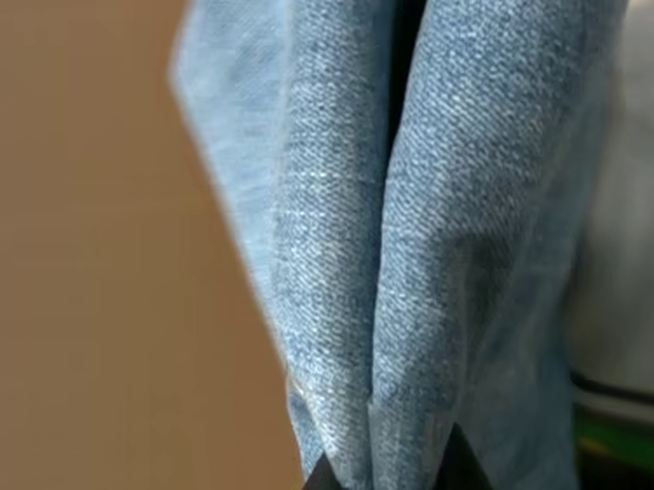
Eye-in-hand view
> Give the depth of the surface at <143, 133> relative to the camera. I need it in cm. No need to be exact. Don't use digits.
Thirty-two centimetres
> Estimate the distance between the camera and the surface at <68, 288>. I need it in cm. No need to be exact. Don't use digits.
Thirty-two centimetres
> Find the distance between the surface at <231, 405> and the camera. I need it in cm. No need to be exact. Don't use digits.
Thirty-eight centimetres
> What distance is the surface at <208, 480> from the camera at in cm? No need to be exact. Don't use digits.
Thirty-eight centimetres
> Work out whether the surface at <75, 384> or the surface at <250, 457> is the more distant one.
The surface at <250, 457>
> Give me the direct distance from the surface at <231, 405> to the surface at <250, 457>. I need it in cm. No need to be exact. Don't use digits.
Four centimetres
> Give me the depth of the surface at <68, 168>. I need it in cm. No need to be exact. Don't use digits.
Thirty-one centimetres
